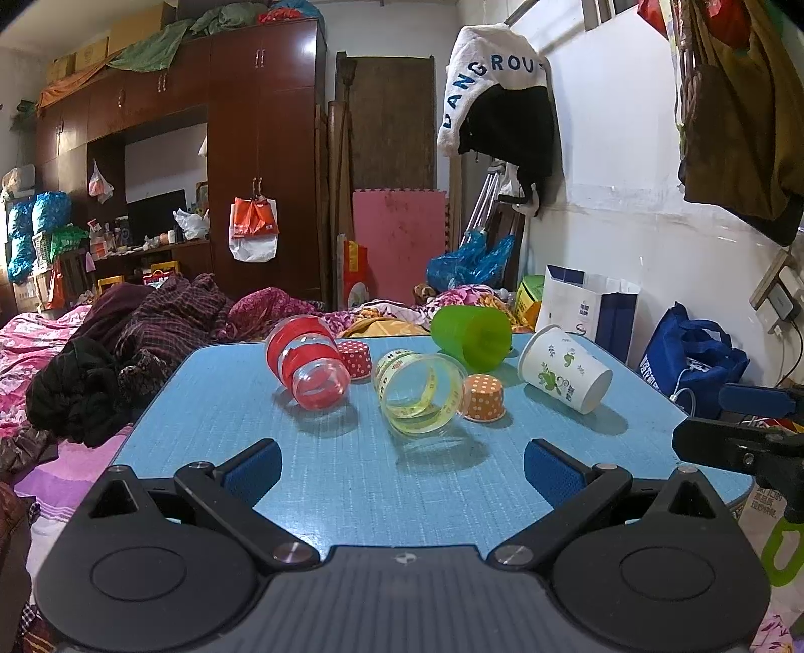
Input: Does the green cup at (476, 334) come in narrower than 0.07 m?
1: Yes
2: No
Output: 2
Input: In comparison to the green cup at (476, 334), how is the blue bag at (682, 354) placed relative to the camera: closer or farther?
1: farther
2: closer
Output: 1
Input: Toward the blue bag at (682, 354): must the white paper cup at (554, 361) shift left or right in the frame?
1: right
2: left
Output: 1
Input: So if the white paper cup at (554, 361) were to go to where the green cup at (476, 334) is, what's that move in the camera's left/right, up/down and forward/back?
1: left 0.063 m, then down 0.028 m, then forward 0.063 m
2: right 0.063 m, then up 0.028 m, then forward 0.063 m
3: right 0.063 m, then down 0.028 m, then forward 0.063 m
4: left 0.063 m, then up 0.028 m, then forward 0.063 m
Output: 4
